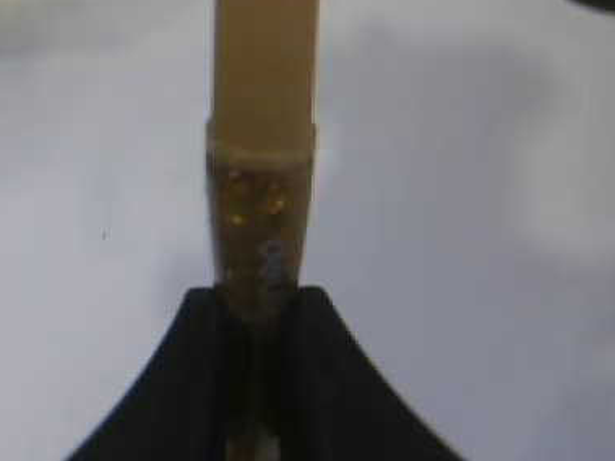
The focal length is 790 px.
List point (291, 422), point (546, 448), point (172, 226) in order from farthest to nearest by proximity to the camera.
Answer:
point (172, 226), point (546, 448), point (291, 422)

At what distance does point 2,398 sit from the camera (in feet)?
0.927

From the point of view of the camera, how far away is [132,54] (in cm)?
31.7

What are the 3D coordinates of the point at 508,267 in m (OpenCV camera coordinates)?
(0.070, 0.012, 0.288)

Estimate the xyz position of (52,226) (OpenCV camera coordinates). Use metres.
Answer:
(-0.097, -0.001, 0.299)

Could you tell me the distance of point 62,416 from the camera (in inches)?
11.02

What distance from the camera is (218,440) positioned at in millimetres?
99

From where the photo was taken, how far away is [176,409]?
8.6cm

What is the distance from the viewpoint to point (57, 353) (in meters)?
0.286

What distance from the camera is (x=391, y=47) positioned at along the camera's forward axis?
31.2 cm

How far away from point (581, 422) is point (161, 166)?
0.170 meters

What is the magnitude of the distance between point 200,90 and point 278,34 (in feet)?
0.756

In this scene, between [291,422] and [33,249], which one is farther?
[33,249]

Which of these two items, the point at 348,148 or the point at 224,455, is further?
the point at 348,148

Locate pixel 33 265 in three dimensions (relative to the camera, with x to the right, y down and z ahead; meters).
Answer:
(-0.102, 0.013, 0.295)

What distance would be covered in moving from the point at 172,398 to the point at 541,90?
0.250 meters

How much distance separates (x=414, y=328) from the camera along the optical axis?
0.930 feet

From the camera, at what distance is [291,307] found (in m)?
0.111

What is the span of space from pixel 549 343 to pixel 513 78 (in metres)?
0.099

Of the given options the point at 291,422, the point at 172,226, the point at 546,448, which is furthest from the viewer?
the point at 172,226

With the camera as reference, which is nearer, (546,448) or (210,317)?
(210,317)

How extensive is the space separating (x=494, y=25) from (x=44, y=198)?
0.188 m

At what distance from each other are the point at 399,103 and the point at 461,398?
109 mm
